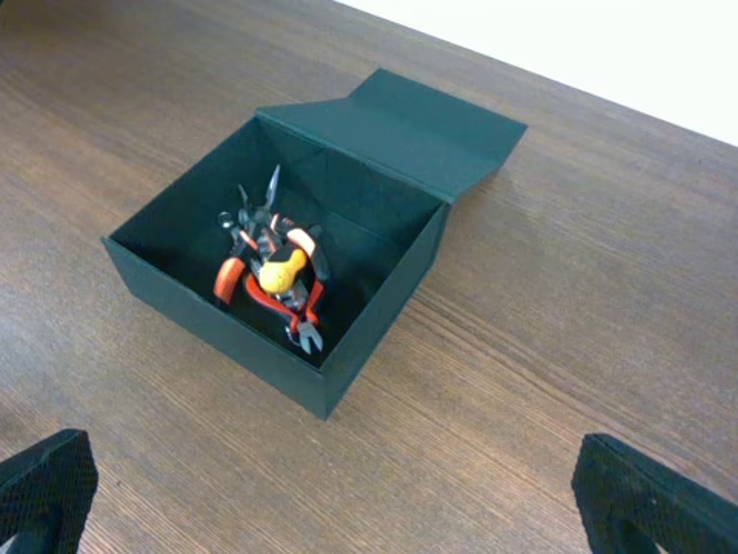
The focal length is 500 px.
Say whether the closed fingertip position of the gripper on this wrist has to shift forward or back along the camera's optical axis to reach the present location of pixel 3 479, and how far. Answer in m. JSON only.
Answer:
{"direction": "back", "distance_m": 0.027}

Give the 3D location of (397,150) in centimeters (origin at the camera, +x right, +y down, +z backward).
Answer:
(2.6, -12.0, -47.4)

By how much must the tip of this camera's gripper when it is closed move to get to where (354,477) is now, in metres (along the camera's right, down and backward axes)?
(-0.004, 0.107, -0.257)

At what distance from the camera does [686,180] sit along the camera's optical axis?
1.840 ft

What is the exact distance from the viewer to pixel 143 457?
1.135ft

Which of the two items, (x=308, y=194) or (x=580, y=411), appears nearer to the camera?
(x=580, y=411)

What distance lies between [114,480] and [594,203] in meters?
0.503

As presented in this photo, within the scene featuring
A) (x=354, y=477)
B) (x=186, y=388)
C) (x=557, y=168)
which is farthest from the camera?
(x=557, y=168)

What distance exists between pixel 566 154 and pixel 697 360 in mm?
255

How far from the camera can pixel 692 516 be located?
6.8 centimetres

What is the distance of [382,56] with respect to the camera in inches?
26.14

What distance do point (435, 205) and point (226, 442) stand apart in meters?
0.244

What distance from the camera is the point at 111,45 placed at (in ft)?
2.096

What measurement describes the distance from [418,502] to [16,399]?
1.018ft

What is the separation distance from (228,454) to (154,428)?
0.196ft

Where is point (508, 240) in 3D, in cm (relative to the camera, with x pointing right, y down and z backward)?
(13.3, -3.5, -49.1)

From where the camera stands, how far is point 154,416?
363 mm

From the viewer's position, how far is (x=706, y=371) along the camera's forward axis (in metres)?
0.425

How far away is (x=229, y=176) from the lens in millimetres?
454

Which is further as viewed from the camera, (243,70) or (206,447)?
(243,70)

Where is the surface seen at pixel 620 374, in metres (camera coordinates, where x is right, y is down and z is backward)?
(0.202, 0.079, -0.416)

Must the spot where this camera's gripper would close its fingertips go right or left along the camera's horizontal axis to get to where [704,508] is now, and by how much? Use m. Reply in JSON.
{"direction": "right", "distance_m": 0.051}

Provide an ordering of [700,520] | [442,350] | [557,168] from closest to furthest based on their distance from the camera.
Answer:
[700,520] → [442,350] → [557,168]

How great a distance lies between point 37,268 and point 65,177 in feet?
0.385

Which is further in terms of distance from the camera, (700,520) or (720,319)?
(720,319)

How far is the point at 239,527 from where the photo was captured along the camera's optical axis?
1.071 ft

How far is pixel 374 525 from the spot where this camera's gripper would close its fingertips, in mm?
275
